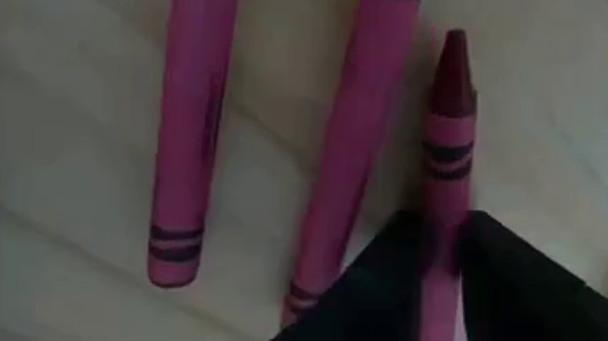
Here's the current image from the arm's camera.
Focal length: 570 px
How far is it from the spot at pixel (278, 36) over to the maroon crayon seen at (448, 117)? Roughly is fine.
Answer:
roughly 1 in
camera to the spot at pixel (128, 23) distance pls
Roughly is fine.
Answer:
roughly 3 in
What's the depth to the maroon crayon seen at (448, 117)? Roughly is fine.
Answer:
roughly 3 in
